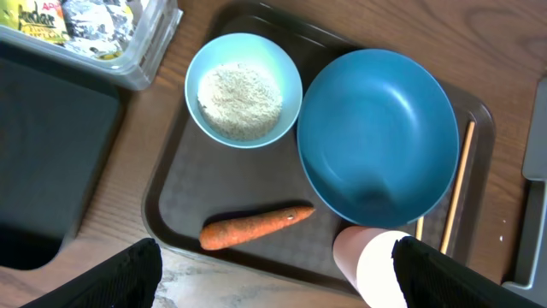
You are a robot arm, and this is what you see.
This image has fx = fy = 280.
Measured against the claw, the small light blue bowl at (238, 47) lies left.
Measured along the approach axis, the fingertips are short of the small light blue bowl at (238, 47) by 10 inches.
The Euclidean distance from the gripper fingertips to the large dark blue bowl at (379, 139) is 12 inches.
Measured from the fingertips, the orange carrot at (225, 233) is 8 inches away.
